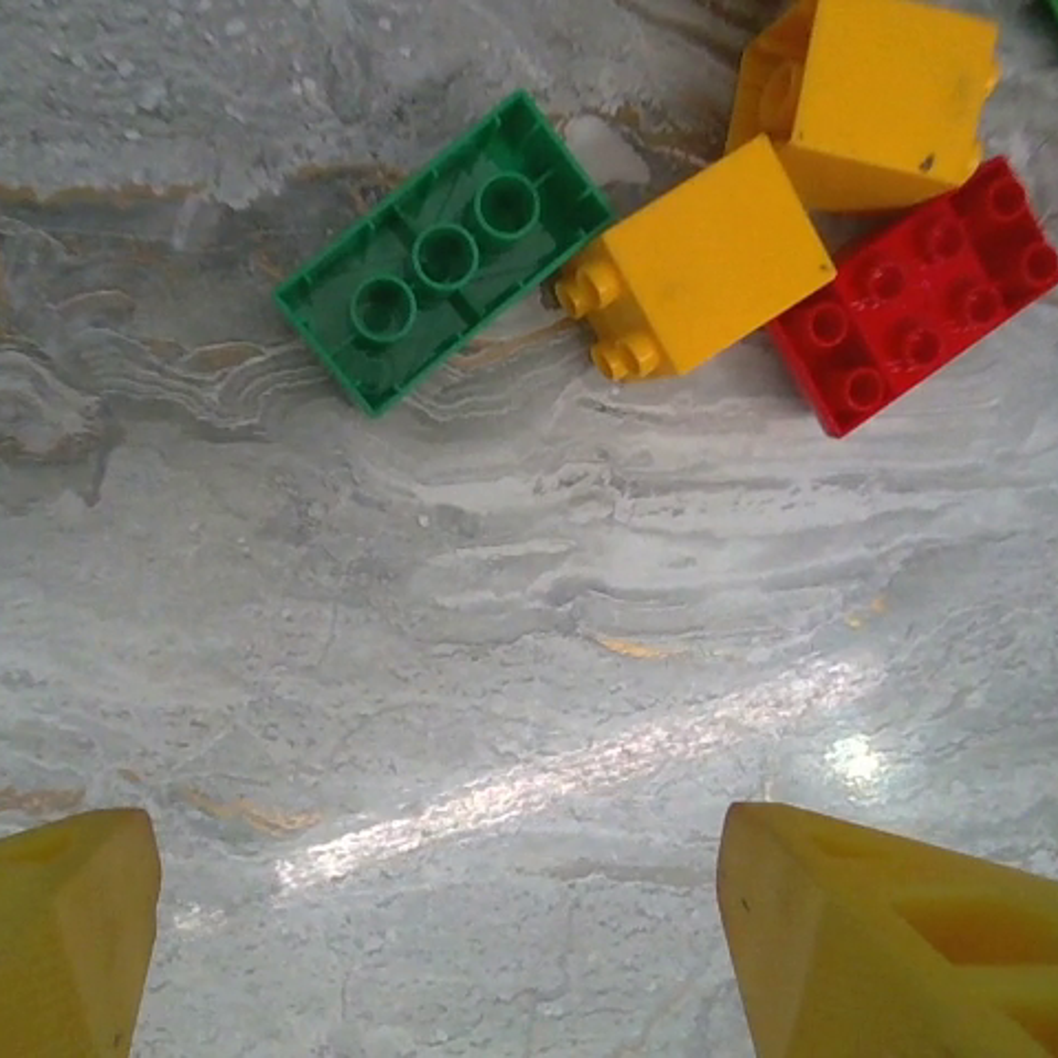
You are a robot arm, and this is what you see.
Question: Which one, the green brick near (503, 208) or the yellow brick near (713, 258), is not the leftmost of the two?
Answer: The yellow brick

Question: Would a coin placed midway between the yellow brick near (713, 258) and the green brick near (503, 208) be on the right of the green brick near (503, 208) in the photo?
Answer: Yes

